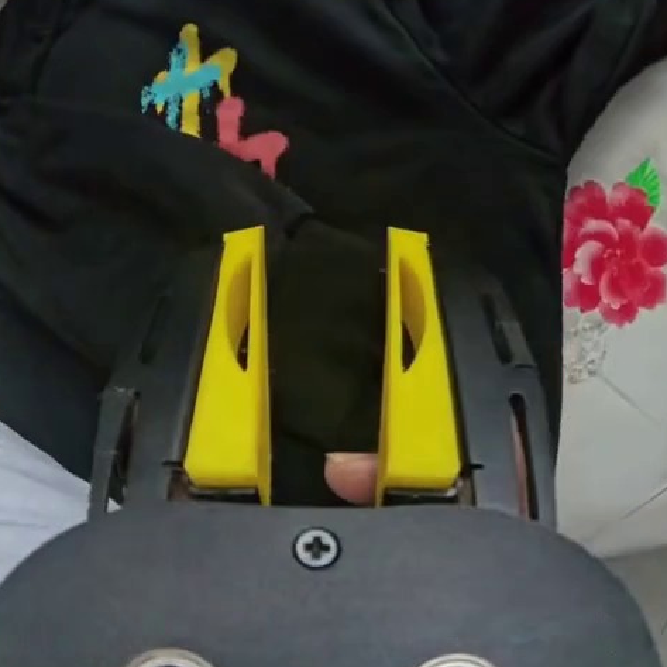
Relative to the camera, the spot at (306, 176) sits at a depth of 22.6 cm.
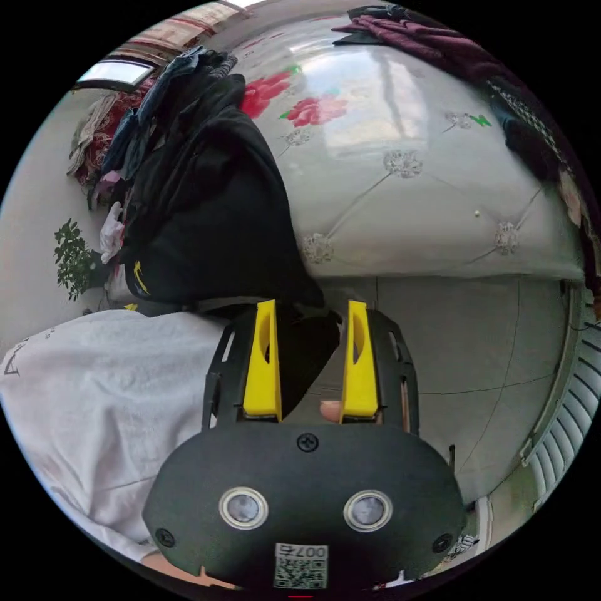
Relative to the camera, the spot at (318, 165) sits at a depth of 9.6 cm.
